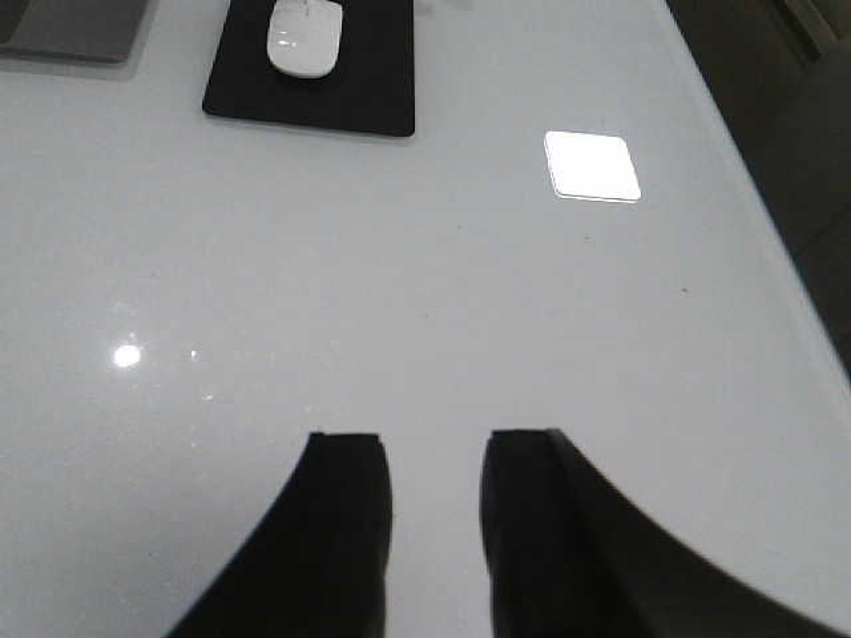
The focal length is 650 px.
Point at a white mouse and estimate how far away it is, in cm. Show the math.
Pixel: (306, 27)
Edges: (267, 39), (339, 39)
Apparent size = 339 - 267 = 72 px
Actual size ≈ 5.8 cm
Depth = focal length * actual size / apparent size = 650 * 5.8 / 72 = 52.4 cm
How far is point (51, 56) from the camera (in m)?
0.505
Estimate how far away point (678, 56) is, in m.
0.651
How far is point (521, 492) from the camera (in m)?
0.095
